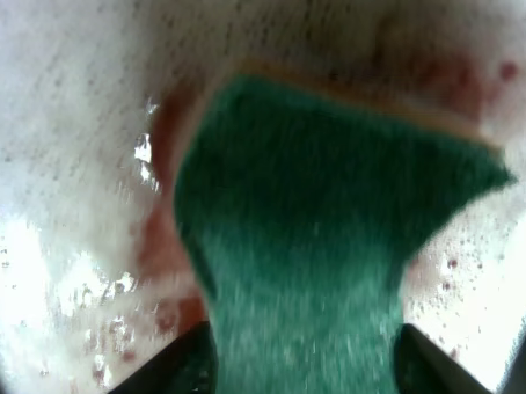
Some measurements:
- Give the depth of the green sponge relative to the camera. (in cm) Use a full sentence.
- From the look of it, the green sponge is 8.0 centimeters from the camera.
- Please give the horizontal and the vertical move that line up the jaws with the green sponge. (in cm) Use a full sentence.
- The lateral and vertical move bringing the gripper in line with the green sponge is 0.4 centimeters right and 4.1 centimeters up.
